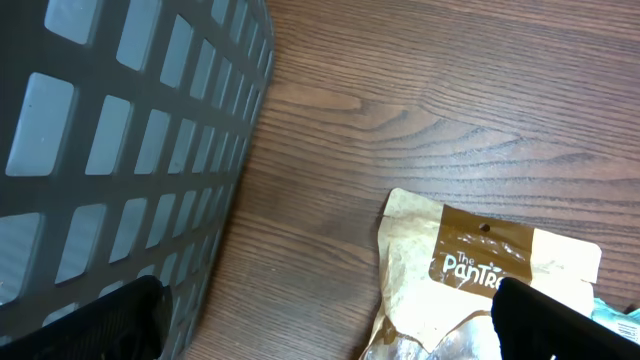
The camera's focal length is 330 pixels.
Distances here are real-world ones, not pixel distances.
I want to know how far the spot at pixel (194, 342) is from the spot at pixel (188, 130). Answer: roughly 0.234 m
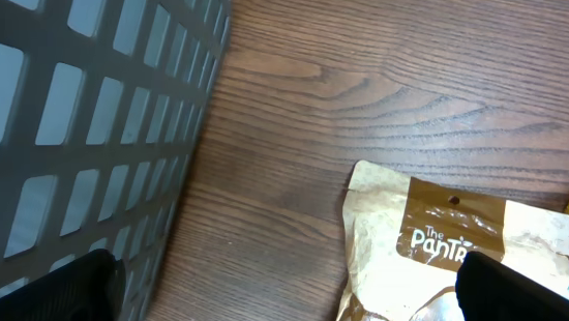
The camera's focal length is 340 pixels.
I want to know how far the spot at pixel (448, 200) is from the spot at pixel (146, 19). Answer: roughly 0.233 m
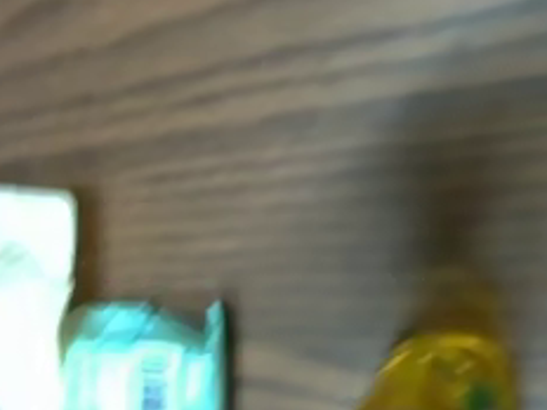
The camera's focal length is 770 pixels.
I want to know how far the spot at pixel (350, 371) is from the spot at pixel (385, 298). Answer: roughly 0.029 m
